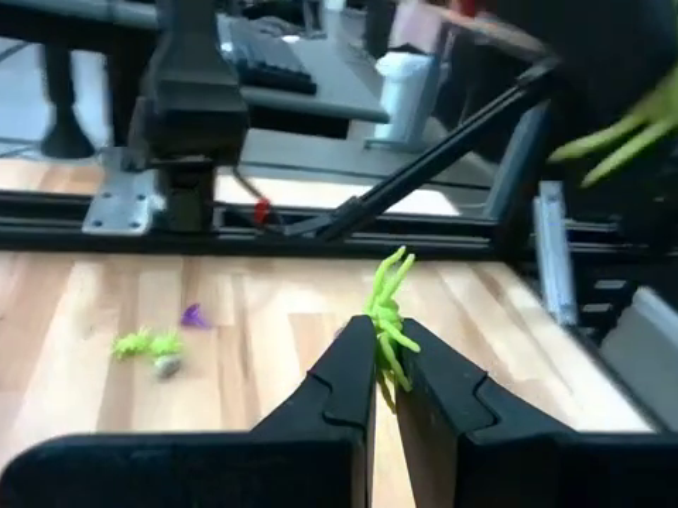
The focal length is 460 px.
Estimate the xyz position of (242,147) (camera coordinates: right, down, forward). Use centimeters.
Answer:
(-8.1, -8.9, 38.5)

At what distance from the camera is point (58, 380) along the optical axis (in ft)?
0.954

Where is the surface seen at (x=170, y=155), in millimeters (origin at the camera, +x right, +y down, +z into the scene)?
(-136, -79, 370)

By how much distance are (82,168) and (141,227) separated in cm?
18.2

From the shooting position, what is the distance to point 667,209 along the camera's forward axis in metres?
0.565

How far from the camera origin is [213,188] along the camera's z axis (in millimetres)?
422

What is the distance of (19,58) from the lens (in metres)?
3.314

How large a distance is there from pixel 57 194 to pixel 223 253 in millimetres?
169

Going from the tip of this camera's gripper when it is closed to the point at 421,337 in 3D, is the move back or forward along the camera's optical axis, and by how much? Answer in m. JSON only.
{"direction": "back", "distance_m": 0.017}

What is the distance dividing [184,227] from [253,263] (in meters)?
0.071

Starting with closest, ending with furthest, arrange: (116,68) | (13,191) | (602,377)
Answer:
(602,377)
(13,191)
(116,68)

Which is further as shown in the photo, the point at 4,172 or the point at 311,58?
the point at 311,58

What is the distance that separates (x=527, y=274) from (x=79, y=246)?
455 millimetres

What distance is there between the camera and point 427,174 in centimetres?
44.3

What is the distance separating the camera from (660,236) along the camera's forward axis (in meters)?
0.590

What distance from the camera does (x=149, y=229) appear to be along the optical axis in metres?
0.416

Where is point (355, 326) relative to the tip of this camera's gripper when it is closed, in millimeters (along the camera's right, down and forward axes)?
(-8, -4, -10)

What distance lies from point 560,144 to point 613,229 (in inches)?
9.86

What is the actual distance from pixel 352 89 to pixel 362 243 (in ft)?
1.463

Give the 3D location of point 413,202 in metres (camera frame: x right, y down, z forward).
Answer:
(0.098, -0.068, 0.607)

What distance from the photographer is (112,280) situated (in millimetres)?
379

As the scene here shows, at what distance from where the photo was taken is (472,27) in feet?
6.804

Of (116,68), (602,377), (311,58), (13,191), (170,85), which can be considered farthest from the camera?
(311,58)

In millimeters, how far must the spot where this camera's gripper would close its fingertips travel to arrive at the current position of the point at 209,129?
297

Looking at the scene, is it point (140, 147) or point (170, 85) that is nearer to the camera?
point (170, 85)

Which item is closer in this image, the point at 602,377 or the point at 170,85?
the point at 170,85

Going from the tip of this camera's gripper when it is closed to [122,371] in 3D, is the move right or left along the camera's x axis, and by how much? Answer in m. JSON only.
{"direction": "left", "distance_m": 0.157}
